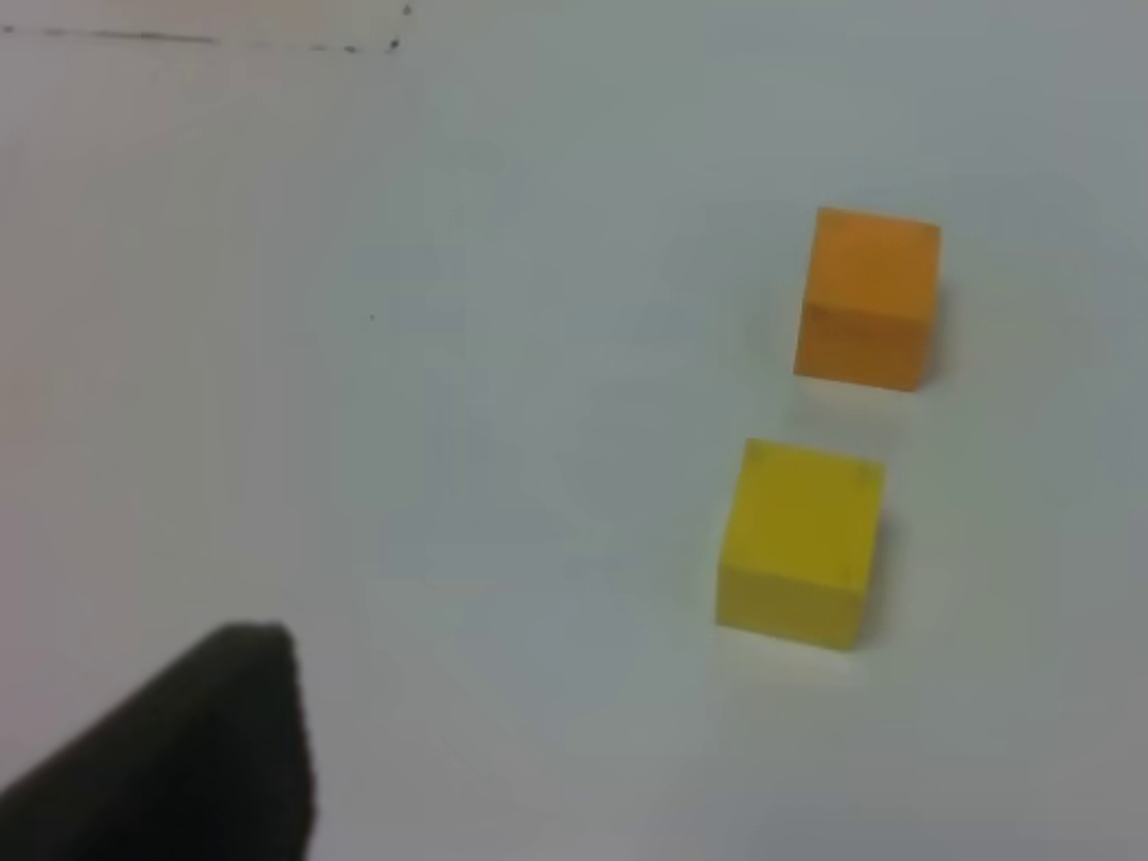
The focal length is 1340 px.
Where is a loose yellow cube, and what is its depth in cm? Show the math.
Pixel: (798, 542)
Endpoints: (781, 636), (818, 453)
Apparent size = sqrt((818 - 781)**2 + (636 - 453)**2) = 187 px
Real size ~ 5.3 cm
Depth = focal length * real size / apparent size = 1340 * 5.3 / 187 = 38.0 cm
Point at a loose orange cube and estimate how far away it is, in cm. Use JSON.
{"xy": [869, 296], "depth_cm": 41.6}
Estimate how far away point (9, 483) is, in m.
0.41
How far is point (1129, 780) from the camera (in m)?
0.36
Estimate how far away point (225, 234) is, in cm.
48.4
